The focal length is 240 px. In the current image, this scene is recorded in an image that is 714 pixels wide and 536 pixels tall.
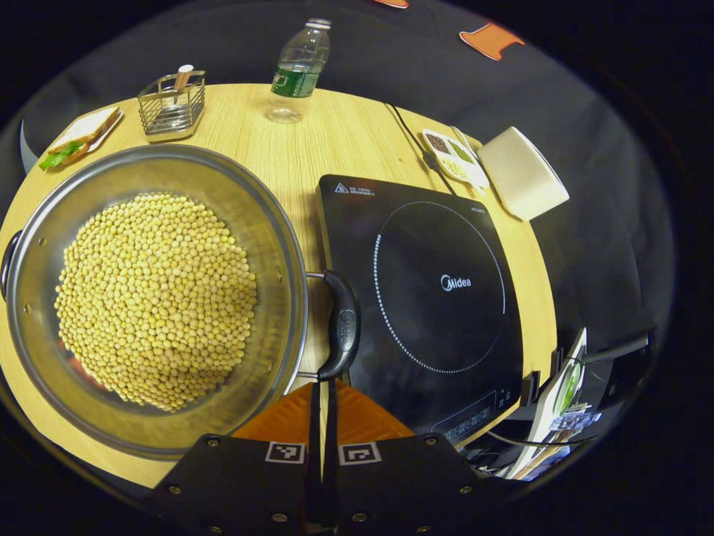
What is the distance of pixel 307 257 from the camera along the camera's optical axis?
0.784 feet

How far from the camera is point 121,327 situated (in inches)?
4.83

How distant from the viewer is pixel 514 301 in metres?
0.261

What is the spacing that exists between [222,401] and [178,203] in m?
0.214

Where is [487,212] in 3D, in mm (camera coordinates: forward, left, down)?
(301, -193, -90)

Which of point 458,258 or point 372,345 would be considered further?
point 458,258

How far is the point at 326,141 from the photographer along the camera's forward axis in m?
0.319

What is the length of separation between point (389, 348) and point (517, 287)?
33.1 centimetres

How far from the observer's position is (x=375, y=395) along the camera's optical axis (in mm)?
159

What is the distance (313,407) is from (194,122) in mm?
385

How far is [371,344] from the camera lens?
0.173m

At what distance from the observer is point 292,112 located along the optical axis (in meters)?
0.282

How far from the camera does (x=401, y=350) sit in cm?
18.0

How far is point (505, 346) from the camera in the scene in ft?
0.760

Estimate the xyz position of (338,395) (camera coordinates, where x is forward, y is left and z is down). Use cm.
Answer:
(11.5, 0.8, 8.1)

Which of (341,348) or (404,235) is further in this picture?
(404,235)

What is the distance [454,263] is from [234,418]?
0.254m

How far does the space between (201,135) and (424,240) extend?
0.343 metres

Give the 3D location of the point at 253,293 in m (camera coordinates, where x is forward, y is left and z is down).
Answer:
(0.190, 0.089, 0.025)

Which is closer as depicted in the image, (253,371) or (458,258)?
(253,371)

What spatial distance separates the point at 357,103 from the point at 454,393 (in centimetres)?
59.0
